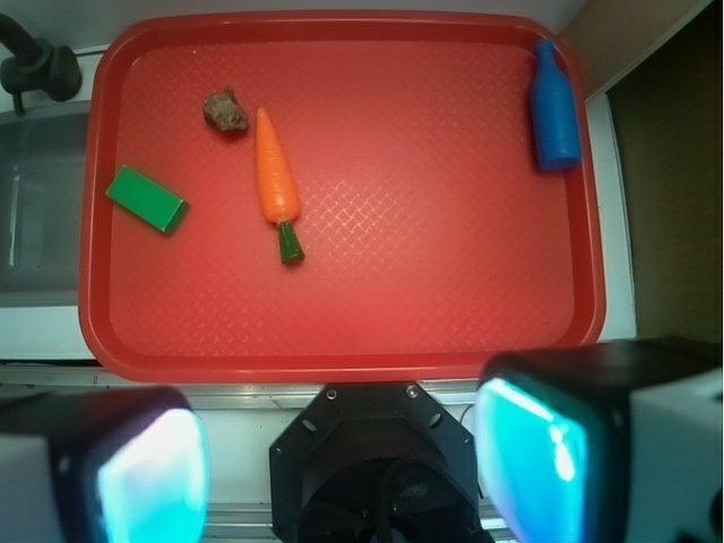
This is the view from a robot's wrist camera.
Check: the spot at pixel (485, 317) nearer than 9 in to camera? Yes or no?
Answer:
No
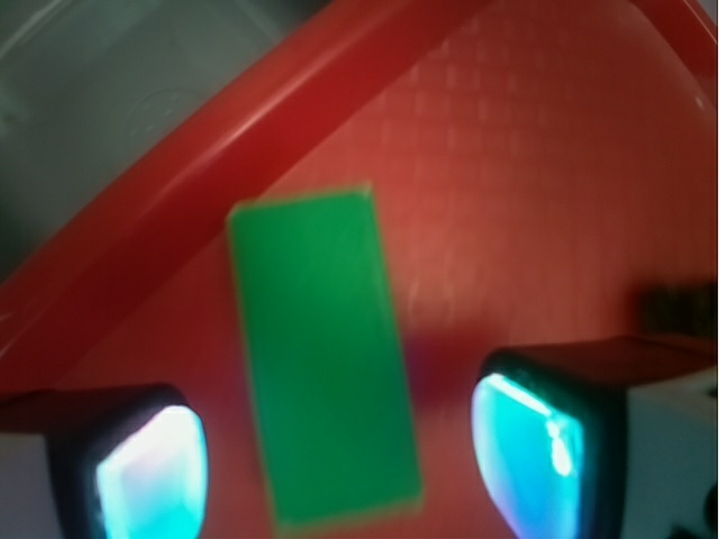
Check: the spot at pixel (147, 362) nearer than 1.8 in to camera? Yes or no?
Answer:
No
